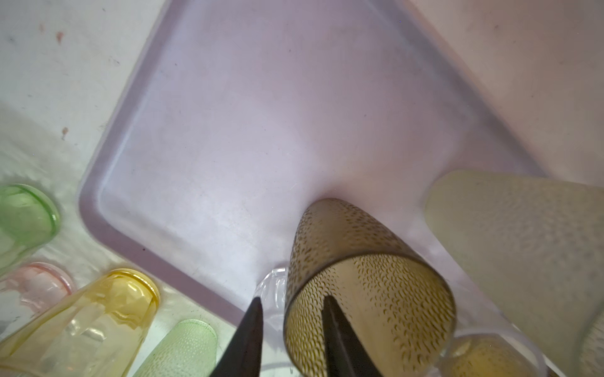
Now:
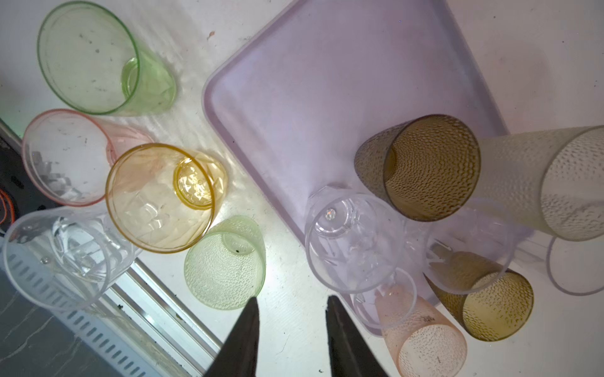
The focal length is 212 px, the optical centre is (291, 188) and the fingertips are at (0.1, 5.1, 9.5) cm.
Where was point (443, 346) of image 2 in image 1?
out of view
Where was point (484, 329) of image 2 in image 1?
out of view
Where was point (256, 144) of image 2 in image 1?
[171, 244]
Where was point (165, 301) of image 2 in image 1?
out of view
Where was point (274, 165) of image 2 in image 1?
[202, 262]
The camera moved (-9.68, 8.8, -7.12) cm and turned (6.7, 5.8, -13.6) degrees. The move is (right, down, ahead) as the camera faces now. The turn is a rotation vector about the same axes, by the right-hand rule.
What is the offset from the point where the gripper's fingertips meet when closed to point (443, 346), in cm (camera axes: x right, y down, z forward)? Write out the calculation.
In image 1: out of view, so can't triangulate
Depth ≈ 21.6 cm
Right of the camera ≈ 15.5 cm
Down from the camera ≈ 15.1 cm
Offset = (right, down, depth) − fingertips = (15.5, 15.1, 21.6) − (0.1, 5.1, 9.5) = (15.4, 10.0, 12.1) cm
Between the fingers? no
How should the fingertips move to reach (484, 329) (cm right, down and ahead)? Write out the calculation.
In image 1: out of view, so can't triangulate
Depth ≈ 22.0 cm
Right of the camera ≈ 20.1 cm
Down from the camera ≈ 13.7 cm
Offset = (right, down, depth) − fingertips = (20.1, 13.7, 22.0) − (0.1, 5.1, 9.5) = (20.0, 8.6, 12.5) cm
Between the fingers? no
